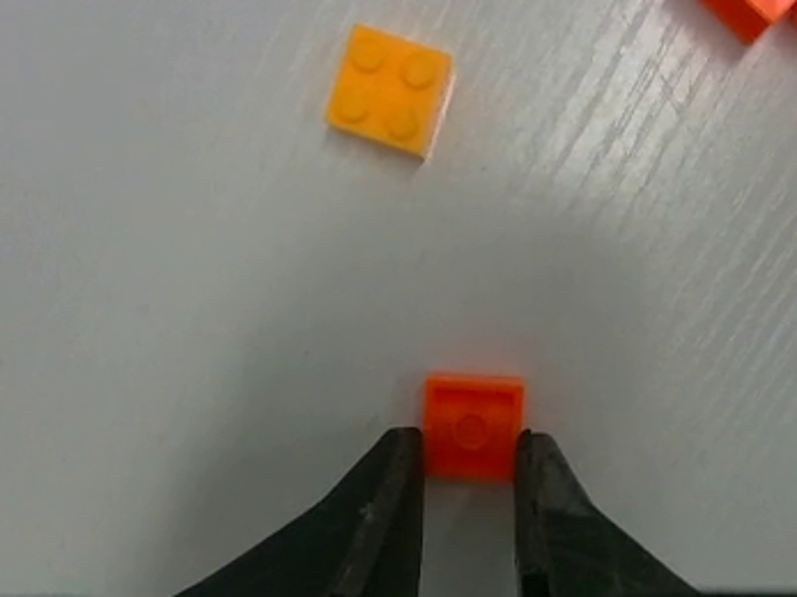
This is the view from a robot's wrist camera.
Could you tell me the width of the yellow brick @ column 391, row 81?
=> 1.6 centimeters
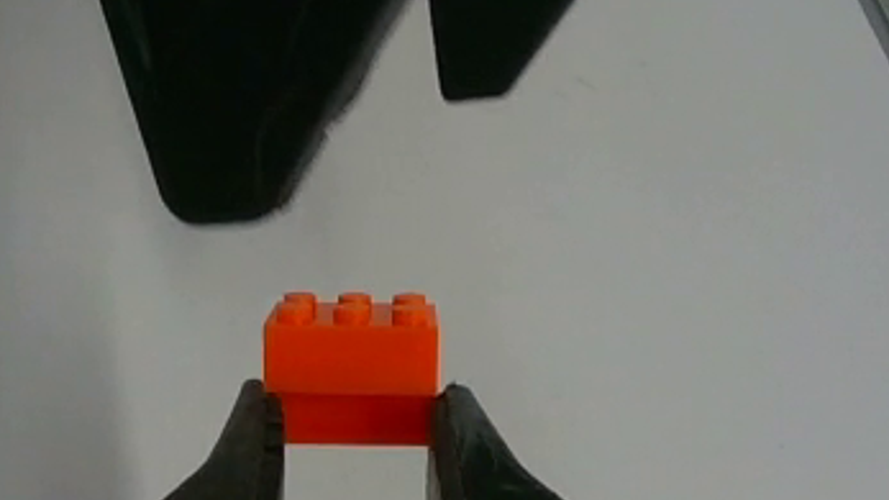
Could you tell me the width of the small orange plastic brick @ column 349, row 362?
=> 2.4 centimeters
